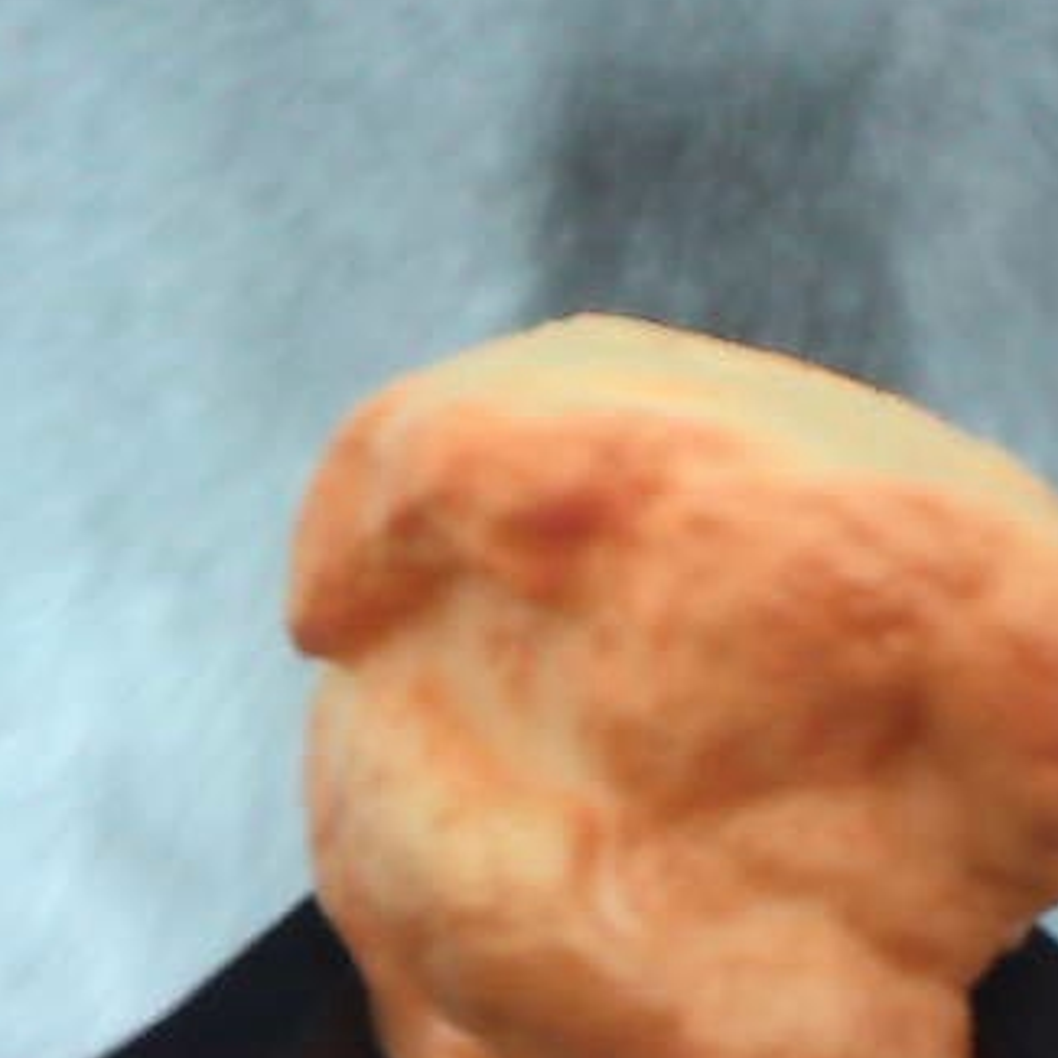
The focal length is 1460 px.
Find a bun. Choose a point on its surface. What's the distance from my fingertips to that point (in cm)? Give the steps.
Where the fingertips would meet: pixel (653, 843), depth ≈ 12.3 cm
Bun: pixel (717, 789), depth ≈ 7.7 cm
Ahead = object depth - fingertip depth = 7.7 - 12.3 = -4.6 cm
Right of the fingertips ≈ 0.3 cm
Down from the fingertips ≈ -1.4 cm
Distance = sqrt(ahead^2 + right^2 + down^2) = sqrt((-4.6)^2 + 0.3^2 + (-1.4)^2) = 4.8 cm
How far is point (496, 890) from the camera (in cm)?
7.5
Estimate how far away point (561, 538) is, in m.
0.08
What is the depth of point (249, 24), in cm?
12.2
